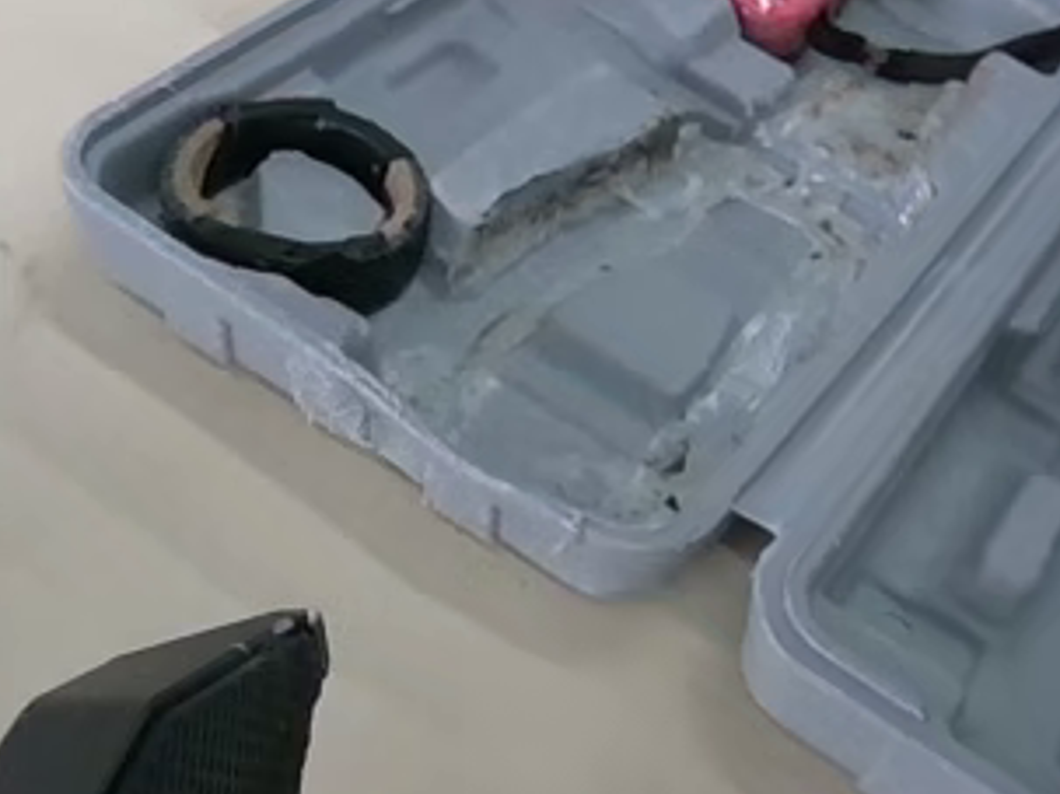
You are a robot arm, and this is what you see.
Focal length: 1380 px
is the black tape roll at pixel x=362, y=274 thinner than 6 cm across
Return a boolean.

true

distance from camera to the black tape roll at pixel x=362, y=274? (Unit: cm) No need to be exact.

Its depth is about 21 cm.

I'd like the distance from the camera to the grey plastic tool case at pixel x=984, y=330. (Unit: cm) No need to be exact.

That's 23 cm.

